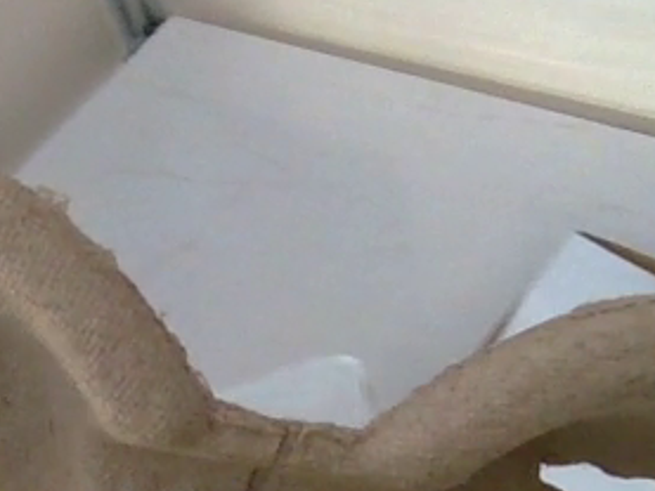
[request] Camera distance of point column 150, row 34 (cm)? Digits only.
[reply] 93.7
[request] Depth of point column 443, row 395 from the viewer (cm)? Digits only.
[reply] 7.8
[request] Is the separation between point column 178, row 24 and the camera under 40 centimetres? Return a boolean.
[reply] false
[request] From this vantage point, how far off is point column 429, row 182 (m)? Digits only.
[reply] 0.700
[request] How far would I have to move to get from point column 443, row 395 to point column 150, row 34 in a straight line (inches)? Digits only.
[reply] 35.7
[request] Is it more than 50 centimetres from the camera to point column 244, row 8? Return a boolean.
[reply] true
